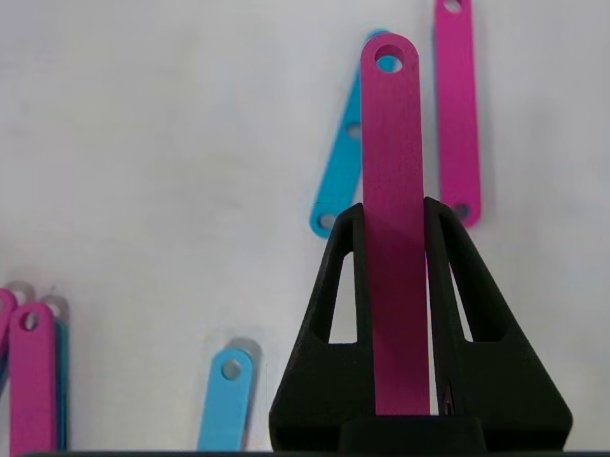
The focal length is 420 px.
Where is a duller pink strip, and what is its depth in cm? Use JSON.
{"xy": [32, 338], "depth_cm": 19.7}
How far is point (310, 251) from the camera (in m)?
0.21
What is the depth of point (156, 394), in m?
0.20
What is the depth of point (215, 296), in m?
0.21
